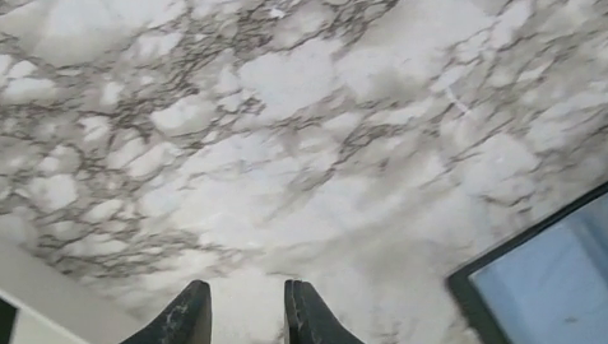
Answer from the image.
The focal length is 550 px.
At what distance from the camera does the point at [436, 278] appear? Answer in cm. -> around 31.9 centimetres
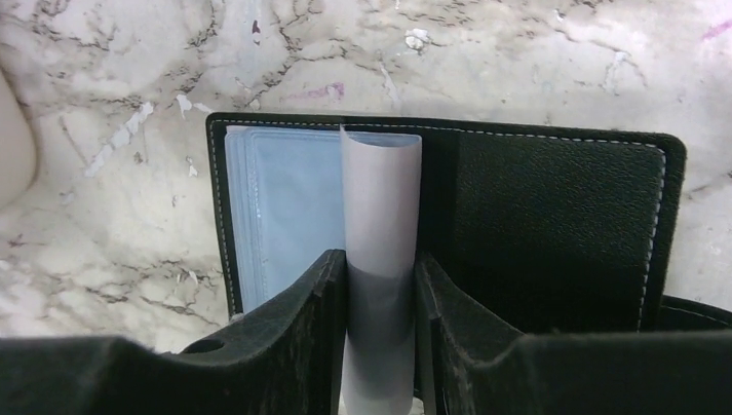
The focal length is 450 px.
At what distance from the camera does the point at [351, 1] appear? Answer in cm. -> around 14.5 centimetres
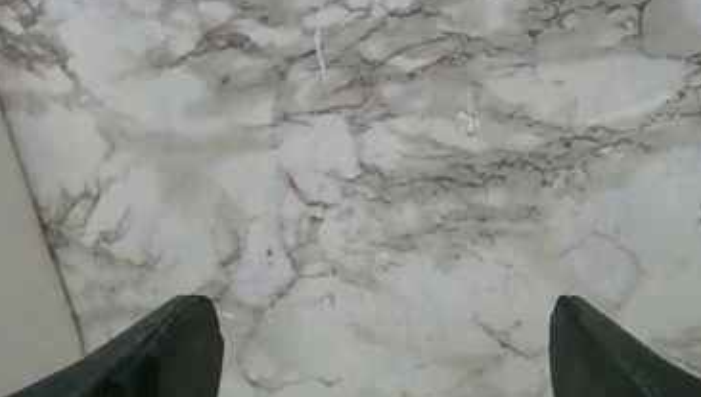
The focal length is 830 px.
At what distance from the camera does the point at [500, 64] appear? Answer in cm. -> around 32.1 centimetres
